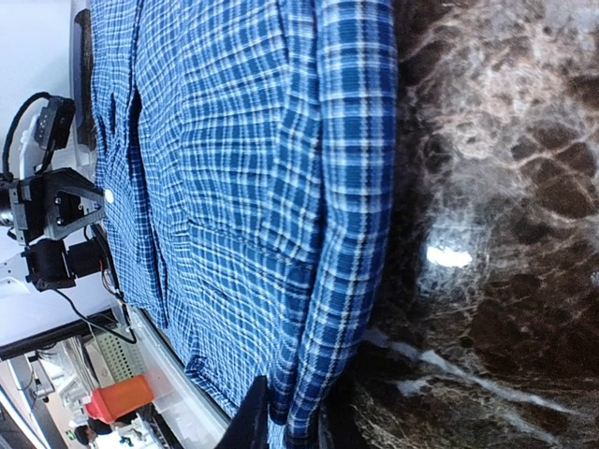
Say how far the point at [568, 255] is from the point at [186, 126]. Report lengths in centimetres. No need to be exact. about 13 cm
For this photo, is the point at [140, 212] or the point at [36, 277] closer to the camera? the point at [140, 212]
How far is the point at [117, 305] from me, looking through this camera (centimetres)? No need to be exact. about 65 cm
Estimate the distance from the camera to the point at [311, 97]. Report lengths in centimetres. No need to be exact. about 7 cm
